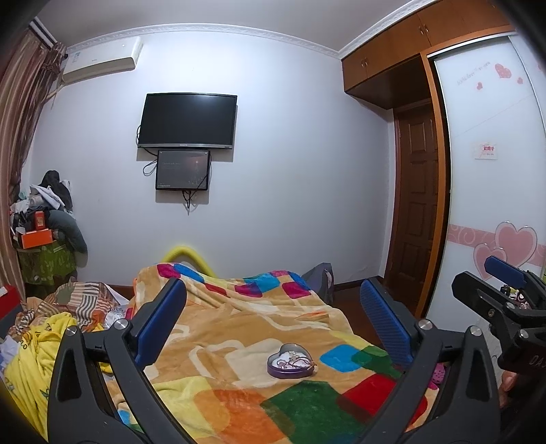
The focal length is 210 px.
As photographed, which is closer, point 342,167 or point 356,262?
point 342,167

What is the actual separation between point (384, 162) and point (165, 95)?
2212 mm

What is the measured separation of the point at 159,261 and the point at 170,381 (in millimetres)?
1368

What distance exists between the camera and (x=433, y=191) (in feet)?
4.994

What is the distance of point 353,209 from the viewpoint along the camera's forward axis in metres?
1.959

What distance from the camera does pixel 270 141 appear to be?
1615 millimetres

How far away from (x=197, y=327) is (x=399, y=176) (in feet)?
7.413

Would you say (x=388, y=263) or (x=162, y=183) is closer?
(x=162, y=183)

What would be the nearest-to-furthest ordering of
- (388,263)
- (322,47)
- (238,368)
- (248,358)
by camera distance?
(238,368) → (248,358) → (322,47) → (388,263)

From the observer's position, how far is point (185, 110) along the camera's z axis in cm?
129.9

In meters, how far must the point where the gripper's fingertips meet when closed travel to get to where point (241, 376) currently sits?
0.383

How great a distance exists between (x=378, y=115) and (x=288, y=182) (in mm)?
1392

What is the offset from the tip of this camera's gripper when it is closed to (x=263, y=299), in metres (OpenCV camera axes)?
(-0.046, 0.316, 0.757)

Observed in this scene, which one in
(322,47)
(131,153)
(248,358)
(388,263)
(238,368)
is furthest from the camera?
(388,263)

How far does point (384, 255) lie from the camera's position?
2.155 m

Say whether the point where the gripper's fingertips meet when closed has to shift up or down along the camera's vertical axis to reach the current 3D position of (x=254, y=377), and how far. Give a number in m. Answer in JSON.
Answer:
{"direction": "down", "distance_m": 0.303}

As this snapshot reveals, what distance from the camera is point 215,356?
0.405m

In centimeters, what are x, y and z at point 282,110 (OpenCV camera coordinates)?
(7.1, -92.7, 160.5)

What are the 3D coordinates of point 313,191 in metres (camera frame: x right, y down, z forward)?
(0.342, -0.247, 1.789)

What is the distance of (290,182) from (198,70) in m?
1.259

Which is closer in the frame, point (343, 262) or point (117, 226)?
point (117, 226)

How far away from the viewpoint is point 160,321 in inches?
3.24

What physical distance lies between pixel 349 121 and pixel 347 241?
120.5 cm

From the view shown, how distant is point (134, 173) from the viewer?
4.306ft

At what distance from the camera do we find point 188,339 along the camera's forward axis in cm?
45.7

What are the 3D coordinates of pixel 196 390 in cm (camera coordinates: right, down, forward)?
(-14.1, 30.8, 26.7)

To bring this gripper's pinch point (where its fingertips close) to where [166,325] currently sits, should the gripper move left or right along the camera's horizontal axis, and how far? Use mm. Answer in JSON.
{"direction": "left", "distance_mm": 54}
